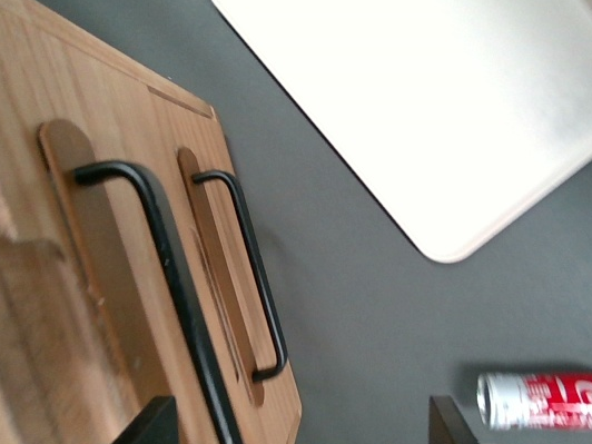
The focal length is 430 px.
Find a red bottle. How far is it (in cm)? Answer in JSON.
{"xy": [585, 401], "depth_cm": 41.8}
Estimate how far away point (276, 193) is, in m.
0.448
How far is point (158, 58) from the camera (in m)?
0.435
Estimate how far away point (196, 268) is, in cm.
27.3
